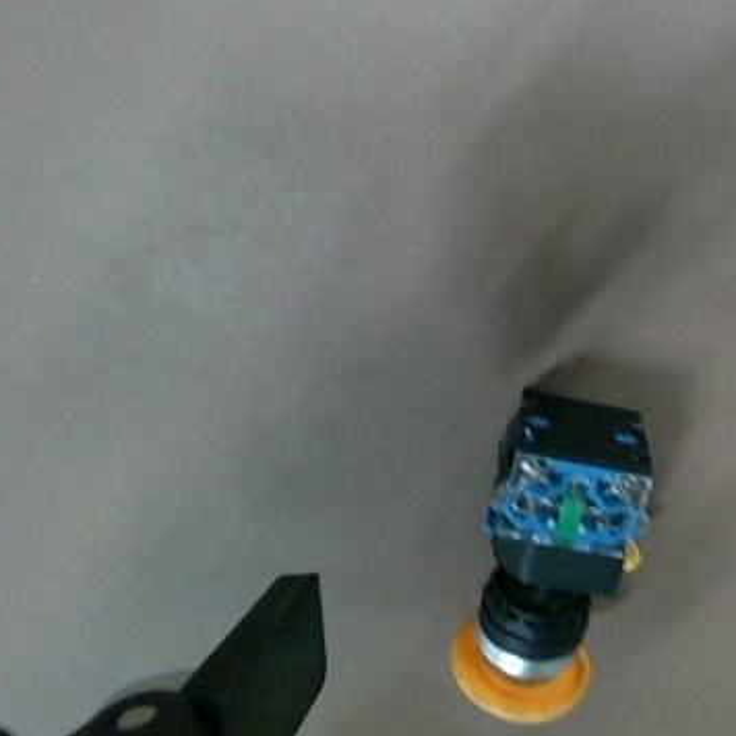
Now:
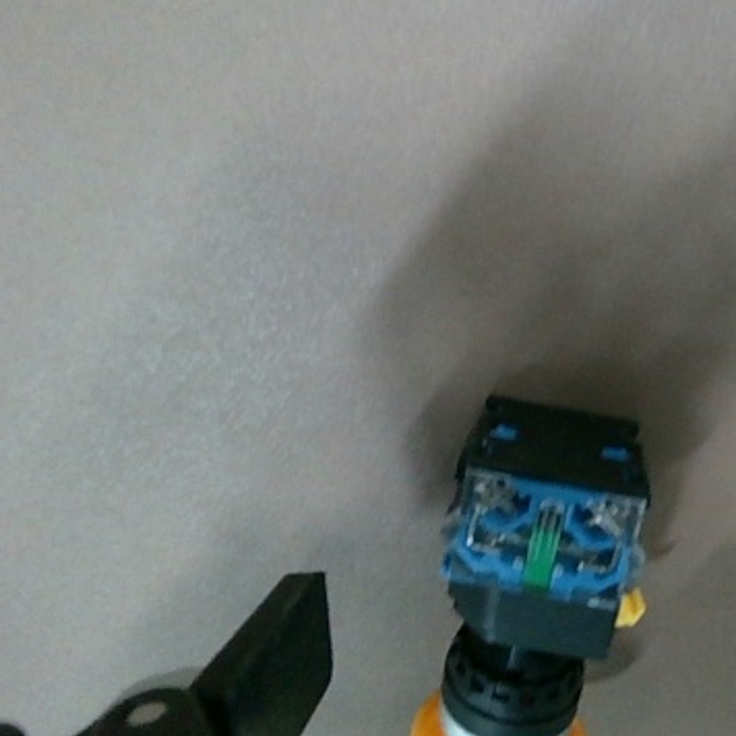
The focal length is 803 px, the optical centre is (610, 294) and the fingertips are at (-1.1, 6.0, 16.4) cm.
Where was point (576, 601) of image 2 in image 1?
[595, 552]
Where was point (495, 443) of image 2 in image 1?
[534, 431]
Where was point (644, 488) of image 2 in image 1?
[648, 468]
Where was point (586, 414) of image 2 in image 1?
[601, 405]
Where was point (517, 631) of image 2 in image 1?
[547, 575]
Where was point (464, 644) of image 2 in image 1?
[500, 583]
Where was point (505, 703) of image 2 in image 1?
[533, 629]
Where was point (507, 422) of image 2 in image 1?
[541, 414]
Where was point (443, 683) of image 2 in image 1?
[480, 610]
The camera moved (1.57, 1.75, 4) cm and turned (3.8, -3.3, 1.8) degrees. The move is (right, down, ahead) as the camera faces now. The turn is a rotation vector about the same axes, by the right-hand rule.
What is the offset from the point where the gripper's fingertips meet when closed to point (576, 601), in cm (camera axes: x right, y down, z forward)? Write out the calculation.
In image 1: (595, 552)
Lens distortion: small
Corrected for the turn = (595, 552) rotated by (-3.8, 3.3, -1.8) degrees = (651, 612)
Parallax in x = 651 − 576 = 75 px
Pixels from centre = 651 − 610 = 41 px
Depth = (focal length × move right − pixels from centre × move ahead) ÷ parallax = (803 × 1.57 − 41 × 4) ÷ 75 = (1260.71 − 164) ÷ 75 = 1096.71 ÷ 75 = 14.6 cm
Right of the camera = (x − centre x) × depth ÷ focal length = (576 − 610) × 14.6 ÷ 803 = -0.6 cm
Down from the camera = (y − centre y) × depth ÷ focal length = (601 − 294) × 14.6 ÷ 803 = 5.6 cm
Offset = (right, down, depth) − fingertips = (-0.6, 5.6, 14.6) − (-1.1, 6.0, 16.4) = (0.5, -0.4, -1.8) cm
Between the fingers? yes
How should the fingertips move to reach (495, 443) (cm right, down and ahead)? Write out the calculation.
In image 1: (534, 431)
Lens distortion: small
Corrected for the turn = (534, 431) rotated by (-3.8, 3.3, -1.8) degrees = (585, 488)
Parallax in x = 585 − 495 = 90 px
Pixels from centre = 585 − 610 = -25 px
Depth = (focal length × move right − pixels from centre × move ahead) ÷ parallax = (803 × 1.57 − (-25) × 4) ÷ 90 = (1260.71 − (-100)) ÷ 90 = 1360.71 ÷ 90 = 15.1 cm
Right of the camera = (x − centre x) × depth ÷ focal length = (495 − 610) × 15.1 ÷ 803 = -2.2 cm
Down from the camera = (y − centre y) × depth ÷ focal length = (443 − 294) × 15.1 ÷ 803 = 2.8 cm
Offset = (right, down, depth) − fingertips = (-2.2, 2.8, 15.1) − (-1.1, 6.0, 16.4) = (-1.1, -3.2, -1.3) cm
Between the fingers? no
